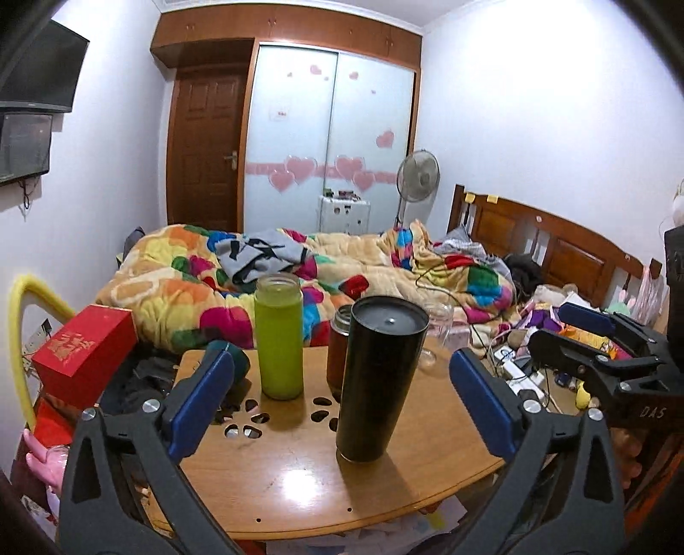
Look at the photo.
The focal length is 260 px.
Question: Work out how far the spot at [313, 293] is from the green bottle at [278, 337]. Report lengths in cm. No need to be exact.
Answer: Roughly 43 cm

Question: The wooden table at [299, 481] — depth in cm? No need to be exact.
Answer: Roughly 23 cm

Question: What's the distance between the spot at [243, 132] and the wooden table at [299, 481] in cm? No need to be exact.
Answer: Roughly 223 cm

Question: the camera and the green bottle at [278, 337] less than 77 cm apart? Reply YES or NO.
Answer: YES

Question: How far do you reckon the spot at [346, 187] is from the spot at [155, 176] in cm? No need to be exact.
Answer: Roughly 203 cm

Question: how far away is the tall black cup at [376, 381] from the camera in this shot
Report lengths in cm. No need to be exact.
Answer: Roughly 20 cm

